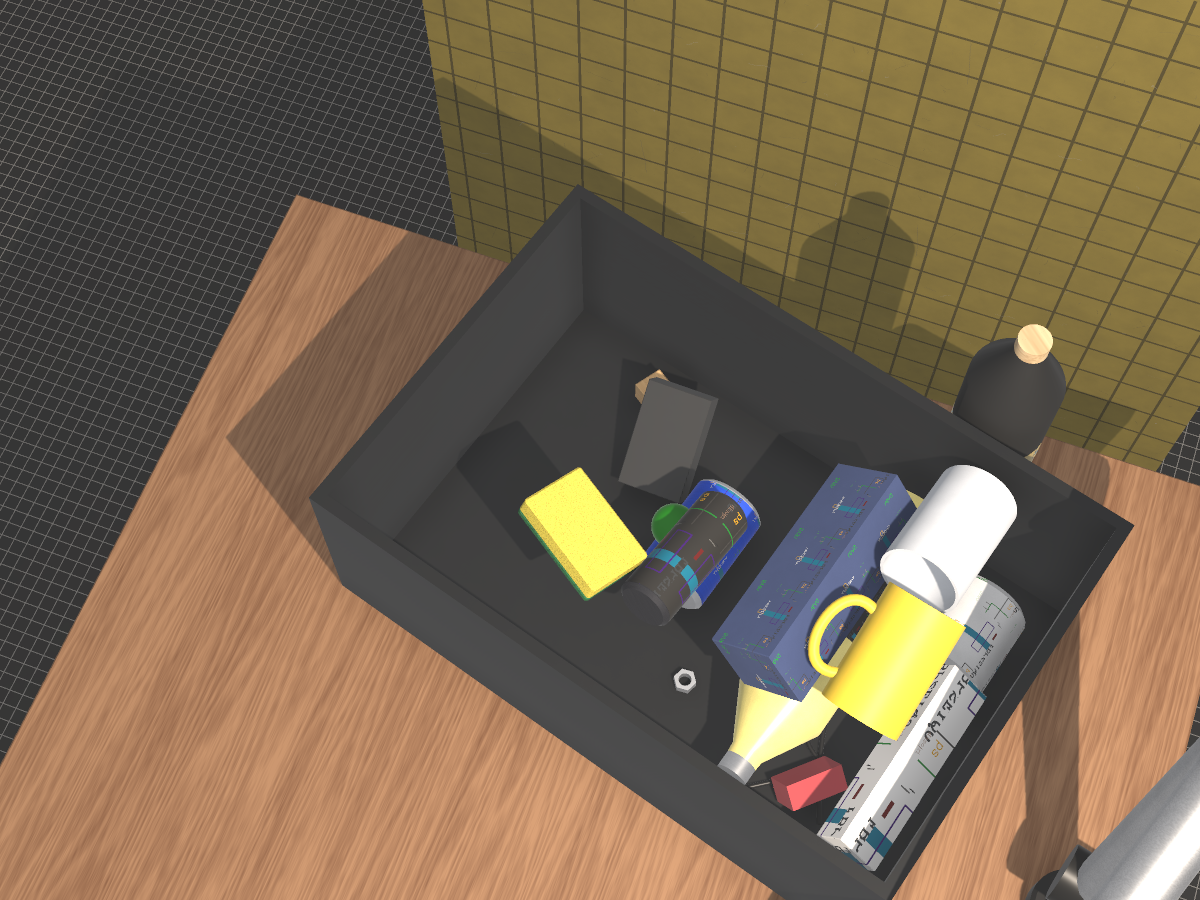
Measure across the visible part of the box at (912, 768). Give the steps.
True size ≈ 5.7 cm
Edge pixels: (876, 745), (932, 781)
Size in pixels = sqrt((932 - 876)^2 + (781 - 745)^2) = 67 px
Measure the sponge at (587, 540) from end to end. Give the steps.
True size ≈ 10.5 cm
Edge pixels: (547, 486), (617, 580)
Size in pixels = sqrt((617 - 547)^2 + (580 - 486)^2) = 117 px
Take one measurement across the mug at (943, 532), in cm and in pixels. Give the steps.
True size ≈ 7.6 cm
Edge pixels: (914, 512), (986, 561)
Size in pixels = sqrt((986 - 914)^2 + (561 - 512)^2) = 87 px
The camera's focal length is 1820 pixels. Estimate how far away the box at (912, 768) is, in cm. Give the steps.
Distance = focal length * true size / size in pixels = 1820 * 5.7 / 67 = 154.8 cm
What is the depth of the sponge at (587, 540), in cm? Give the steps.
Distance = focal length * true size / size in pixels = 1820 * 10.5 / 117 = 163.3 cm
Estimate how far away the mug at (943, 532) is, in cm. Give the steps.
Distance = focal length * true size / size in pixels = 1820 * 7.6 / 87 = 159.0 cm
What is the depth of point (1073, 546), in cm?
165.4
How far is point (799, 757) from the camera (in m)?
1.716
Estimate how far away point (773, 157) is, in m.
2.238
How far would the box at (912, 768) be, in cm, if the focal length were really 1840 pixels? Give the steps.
Distance = focal length * true size / size in pixels = 1840 * 5.7 / 67 = 156.5 cm
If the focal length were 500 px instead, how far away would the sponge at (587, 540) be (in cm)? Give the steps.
Distance = focal length * true size / size in pixels = 500 * 10.5 / 117 = 44.9 cm
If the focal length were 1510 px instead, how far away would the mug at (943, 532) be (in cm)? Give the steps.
Distance = focal length * true size / size in pixels = 1510 * 7.6 / 87 = 131.9 cm
